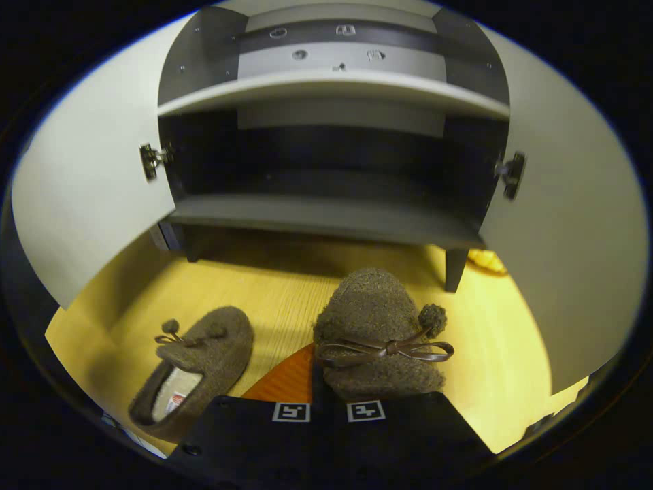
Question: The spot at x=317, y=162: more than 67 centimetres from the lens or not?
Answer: Nope.

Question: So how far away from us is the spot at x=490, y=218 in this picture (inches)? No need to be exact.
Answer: Around 8 inches.

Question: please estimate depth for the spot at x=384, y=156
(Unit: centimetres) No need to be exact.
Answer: Around 43 centimetres.

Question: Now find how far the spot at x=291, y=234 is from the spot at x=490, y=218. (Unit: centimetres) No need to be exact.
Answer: Around 36 centimetres.

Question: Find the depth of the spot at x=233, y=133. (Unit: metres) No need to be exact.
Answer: Around 0.42 metres.

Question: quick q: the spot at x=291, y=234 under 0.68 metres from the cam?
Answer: Yep.

